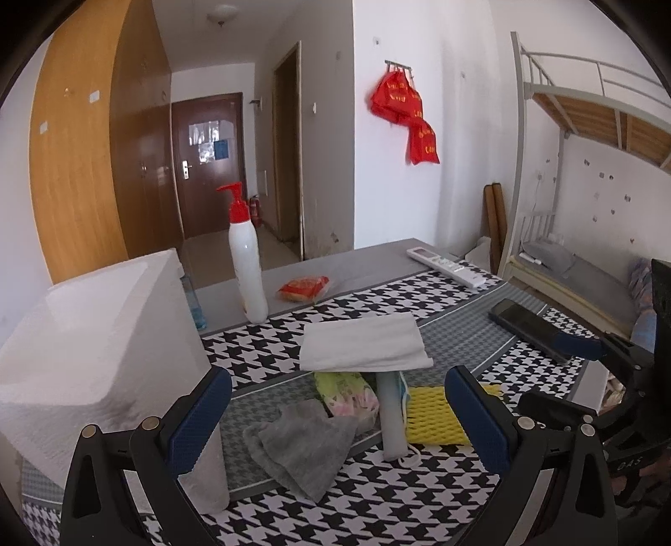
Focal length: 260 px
straight-line distance the surface at x=361, y=216 to the surface at x=347, y=87: 2.6 ft
the surface at x=347, y=87 depth beyond the surface at x=409, y=376: 2.7 ft
nearest pick (the surface at x=289, y=145, the surface at x=250, y=347): the surface at x=250, y=347
estimated depth of the surface at x=361, y=216: 4.8 ft
the surface at x=315, y=195 z distance from camera: 6.0 ft
